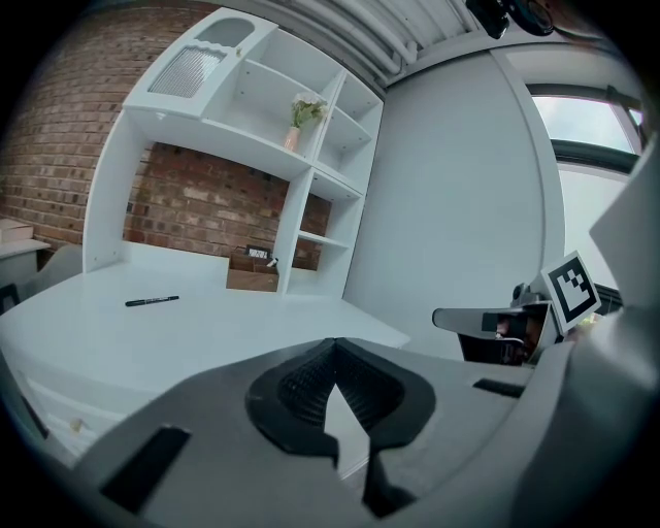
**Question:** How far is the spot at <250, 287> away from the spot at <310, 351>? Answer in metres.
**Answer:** 0.543 metres

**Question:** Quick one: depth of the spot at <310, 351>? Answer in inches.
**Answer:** 3.4 inches

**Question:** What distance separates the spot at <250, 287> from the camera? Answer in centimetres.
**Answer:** 54.3 centimetres

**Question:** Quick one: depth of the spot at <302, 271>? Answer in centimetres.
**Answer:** 85.0 centimetres

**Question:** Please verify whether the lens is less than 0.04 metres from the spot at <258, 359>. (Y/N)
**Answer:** N

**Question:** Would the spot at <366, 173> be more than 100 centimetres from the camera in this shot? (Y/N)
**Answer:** N

